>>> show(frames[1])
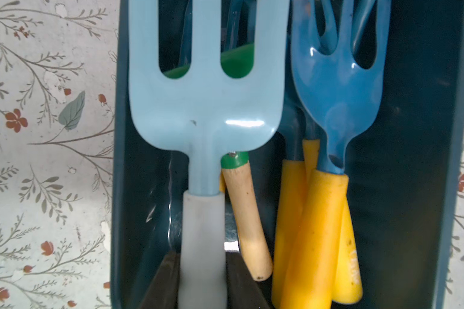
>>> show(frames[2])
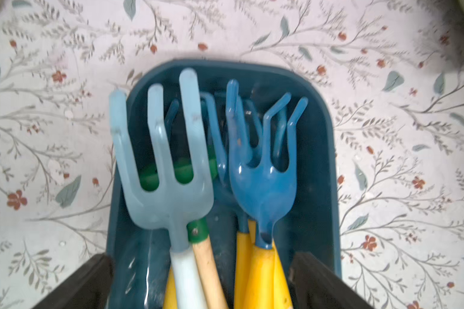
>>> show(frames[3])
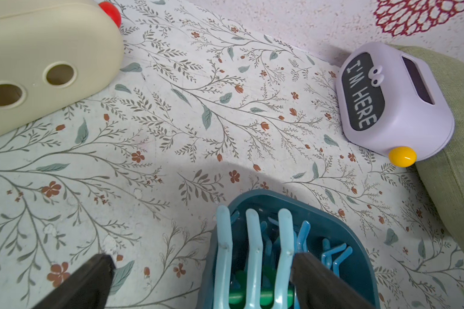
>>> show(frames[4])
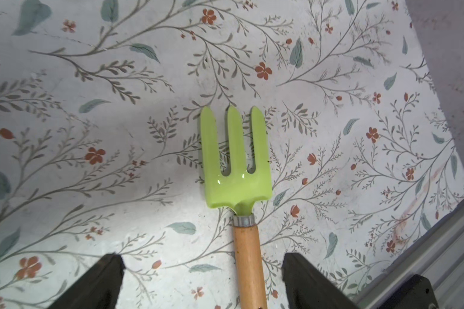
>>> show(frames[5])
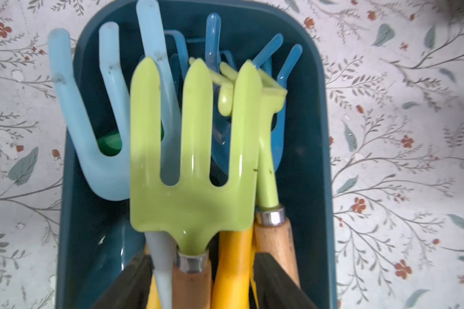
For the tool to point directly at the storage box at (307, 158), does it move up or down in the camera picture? Up.
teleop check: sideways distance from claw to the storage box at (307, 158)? Right: 7.3 centimetres.
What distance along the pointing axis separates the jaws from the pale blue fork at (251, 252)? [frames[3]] Approx. 4.3 centimetres.
